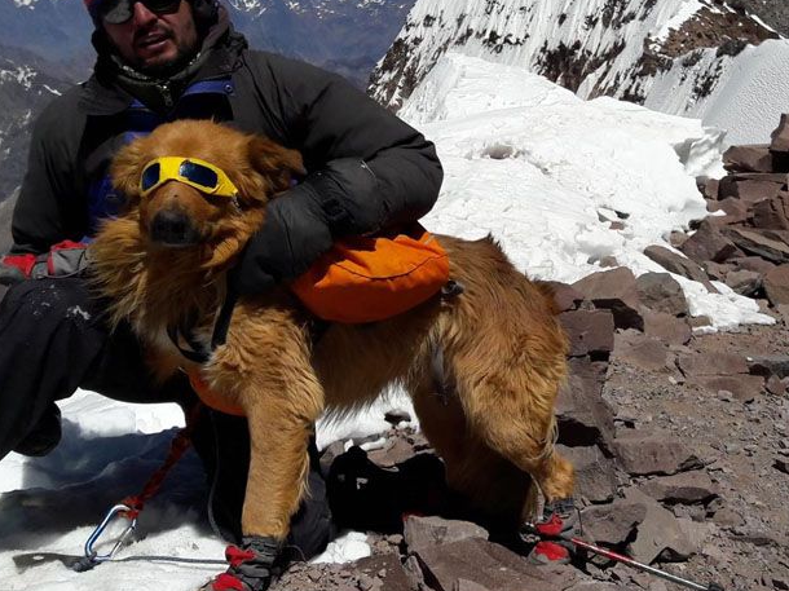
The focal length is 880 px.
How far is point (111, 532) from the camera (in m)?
3.998
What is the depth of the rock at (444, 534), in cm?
391.6
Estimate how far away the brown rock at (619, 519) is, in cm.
428.5
